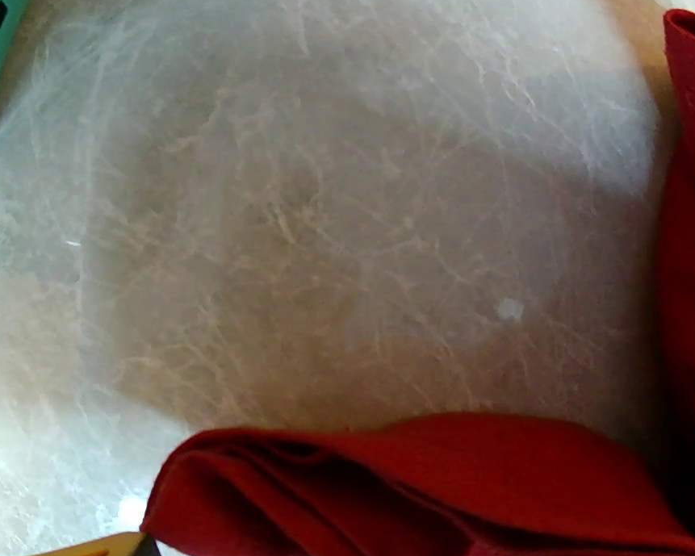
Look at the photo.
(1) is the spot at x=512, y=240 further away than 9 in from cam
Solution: No
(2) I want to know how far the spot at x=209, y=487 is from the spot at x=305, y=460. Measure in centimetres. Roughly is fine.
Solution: Around 2 cm.
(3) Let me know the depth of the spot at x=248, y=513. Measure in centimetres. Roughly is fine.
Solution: I'd estimate 11 cm.
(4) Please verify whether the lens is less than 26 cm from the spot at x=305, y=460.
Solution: Yes
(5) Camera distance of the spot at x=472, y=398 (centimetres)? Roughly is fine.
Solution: Depth: 13 cm.
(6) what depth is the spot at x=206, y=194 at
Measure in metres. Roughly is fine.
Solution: The spot at x=206, y=194 sits about 0.11 m away.
